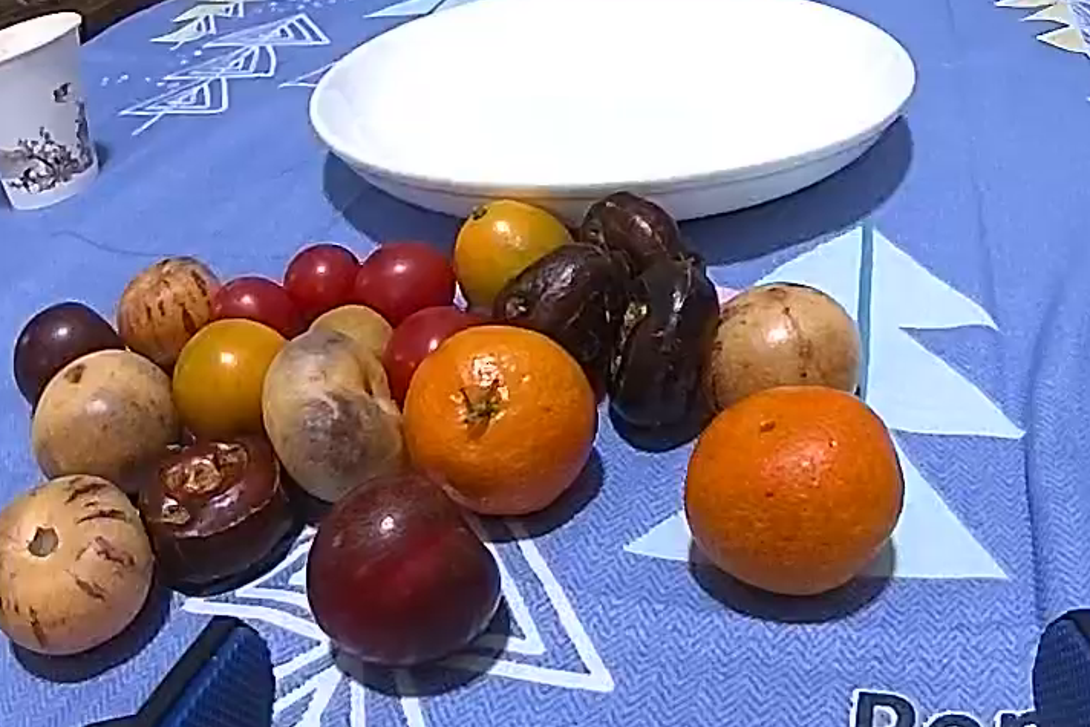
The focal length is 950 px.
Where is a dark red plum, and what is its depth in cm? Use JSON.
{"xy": [403, 570], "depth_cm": 17.6}
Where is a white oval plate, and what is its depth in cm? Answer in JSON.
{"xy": [614, 95], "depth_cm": 42.5}
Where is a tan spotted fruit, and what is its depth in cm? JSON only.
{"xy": [66, 562], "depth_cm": 17.9}
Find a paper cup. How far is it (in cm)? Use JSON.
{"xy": [28, 110], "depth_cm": 36.2}
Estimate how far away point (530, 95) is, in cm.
43.2
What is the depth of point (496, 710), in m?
0.183
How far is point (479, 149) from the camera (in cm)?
38.5
